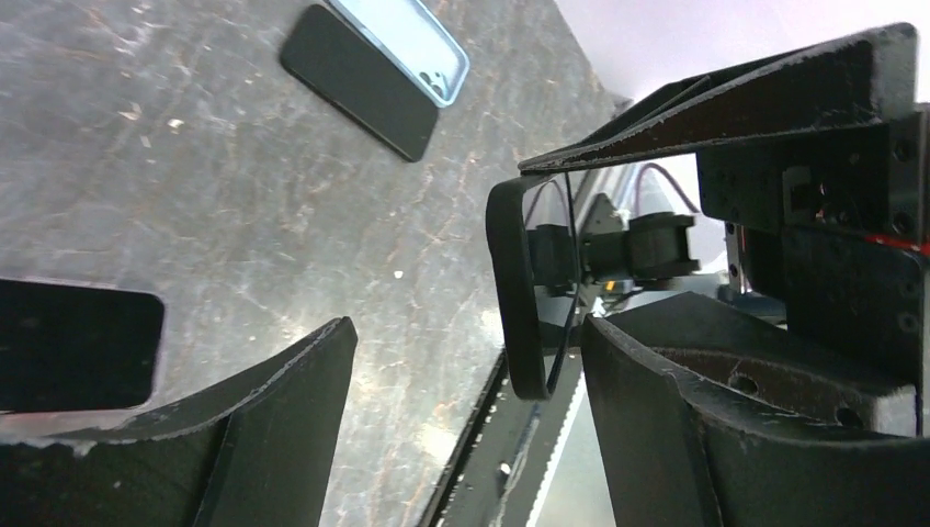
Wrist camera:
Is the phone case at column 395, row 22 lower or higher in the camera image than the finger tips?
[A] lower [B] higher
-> B
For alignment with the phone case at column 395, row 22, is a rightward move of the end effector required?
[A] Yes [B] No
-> B
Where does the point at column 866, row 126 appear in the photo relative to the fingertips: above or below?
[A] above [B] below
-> A
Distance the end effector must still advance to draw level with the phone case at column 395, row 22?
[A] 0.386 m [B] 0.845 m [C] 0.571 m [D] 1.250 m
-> A
